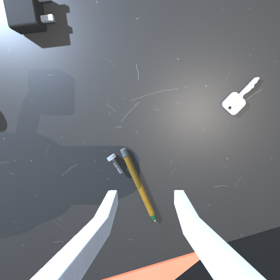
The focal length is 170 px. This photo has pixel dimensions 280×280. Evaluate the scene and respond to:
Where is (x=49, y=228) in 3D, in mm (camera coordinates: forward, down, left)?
(266, 137, 139)

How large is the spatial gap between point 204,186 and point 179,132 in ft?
0.274

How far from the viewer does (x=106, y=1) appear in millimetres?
201

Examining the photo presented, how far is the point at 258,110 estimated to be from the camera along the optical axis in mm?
214

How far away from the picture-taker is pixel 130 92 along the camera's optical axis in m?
0.219

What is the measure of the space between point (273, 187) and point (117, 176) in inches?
8.36

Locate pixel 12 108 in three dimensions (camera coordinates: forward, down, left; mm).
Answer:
(233, -43, 172)

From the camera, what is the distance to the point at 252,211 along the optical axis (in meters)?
0.239

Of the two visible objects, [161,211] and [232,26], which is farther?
[161,211]

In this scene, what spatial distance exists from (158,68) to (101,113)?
0.302ft

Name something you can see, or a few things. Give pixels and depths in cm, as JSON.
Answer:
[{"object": "pen", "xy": [138, 182], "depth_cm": 23.3}, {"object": "plug", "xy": [27, 16], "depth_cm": 19.0}, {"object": "key", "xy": [237, 98], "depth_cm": 20.9}, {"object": "bolt", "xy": [114, 162], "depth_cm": 23.0}]

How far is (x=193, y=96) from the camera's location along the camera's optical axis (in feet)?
0.706

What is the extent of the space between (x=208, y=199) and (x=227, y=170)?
1.87 inches

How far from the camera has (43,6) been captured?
0.205 meters

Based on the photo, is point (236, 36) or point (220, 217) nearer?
point (236, 36)

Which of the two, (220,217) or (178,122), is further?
(220,217)

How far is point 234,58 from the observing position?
20.4cm

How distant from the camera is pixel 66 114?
0.754 feet
